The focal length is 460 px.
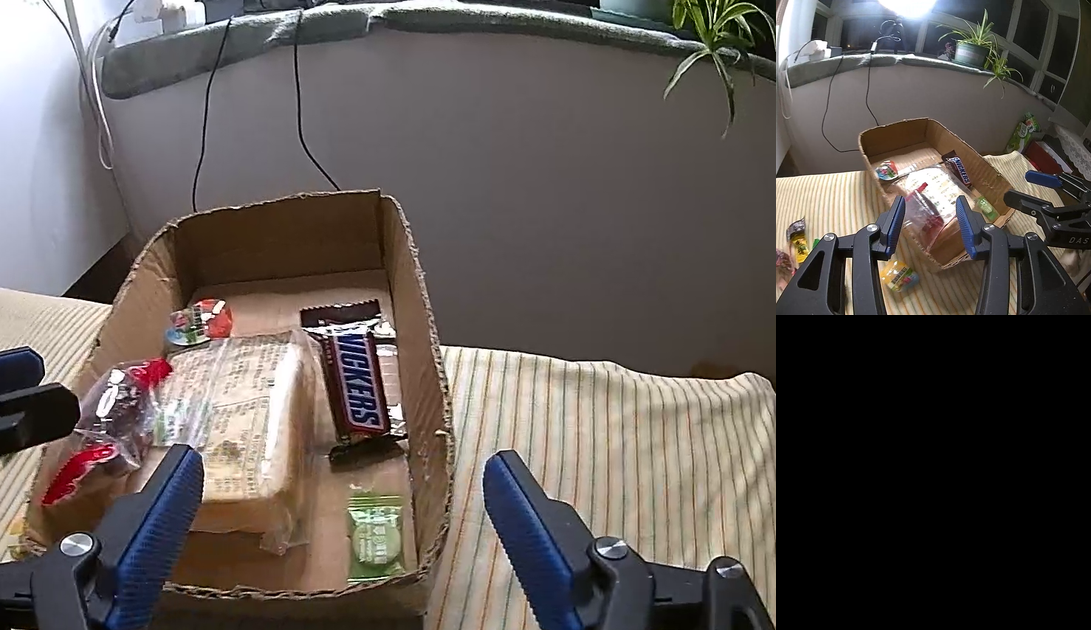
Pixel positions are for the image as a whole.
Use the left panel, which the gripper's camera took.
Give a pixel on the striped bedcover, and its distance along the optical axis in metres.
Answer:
(595, 460), 0.212 metres

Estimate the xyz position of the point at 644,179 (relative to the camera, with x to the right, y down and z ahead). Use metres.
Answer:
(0.298, -0.157, 0.449)

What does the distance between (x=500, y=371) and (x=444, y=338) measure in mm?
408

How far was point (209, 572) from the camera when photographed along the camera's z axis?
168mm

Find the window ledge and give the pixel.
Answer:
(484, 20)

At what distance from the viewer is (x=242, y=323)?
29.8 cm

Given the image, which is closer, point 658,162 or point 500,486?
point 500,486

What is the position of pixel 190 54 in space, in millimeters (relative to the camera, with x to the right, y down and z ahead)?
(-242, -338, 474)

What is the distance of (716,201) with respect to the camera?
0.431m

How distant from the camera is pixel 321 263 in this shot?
0.333 meters

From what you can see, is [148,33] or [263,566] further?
[148,33]

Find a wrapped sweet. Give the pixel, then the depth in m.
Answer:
[374,533], 0.177 m

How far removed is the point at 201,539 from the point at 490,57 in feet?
1.590

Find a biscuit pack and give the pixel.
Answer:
(255, 416)

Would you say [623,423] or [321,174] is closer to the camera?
[623,423]

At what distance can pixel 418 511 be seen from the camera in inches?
7.24

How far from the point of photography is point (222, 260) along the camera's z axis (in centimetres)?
32.5

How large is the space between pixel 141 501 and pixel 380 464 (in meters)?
0.142

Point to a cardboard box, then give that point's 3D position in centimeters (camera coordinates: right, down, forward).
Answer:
[428,386], at (1.8, 3.1, 19.5)

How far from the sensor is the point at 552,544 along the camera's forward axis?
7.6cm

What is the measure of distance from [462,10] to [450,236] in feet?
0.902

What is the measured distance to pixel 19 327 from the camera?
31.1 centimetres
